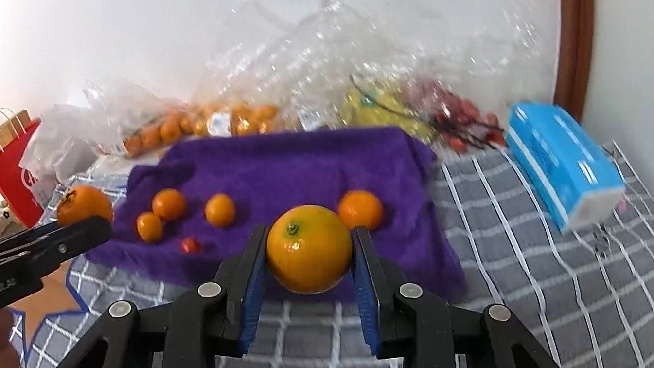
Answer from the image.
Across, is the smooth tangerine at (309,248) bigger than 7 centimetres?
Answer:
No.
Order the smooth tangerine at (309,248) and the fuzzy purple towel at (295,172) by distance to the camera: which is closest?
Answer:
smooth tangerine
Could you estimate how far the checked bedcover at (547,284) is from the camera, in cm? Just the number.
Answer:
17.0
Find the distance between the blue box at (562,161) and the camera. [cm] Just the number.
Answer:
21.1
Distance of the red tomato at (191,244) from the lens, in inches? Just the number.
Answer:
10.5
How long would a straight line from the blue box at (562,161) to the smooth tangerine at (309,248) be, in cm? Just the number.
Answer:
26.9
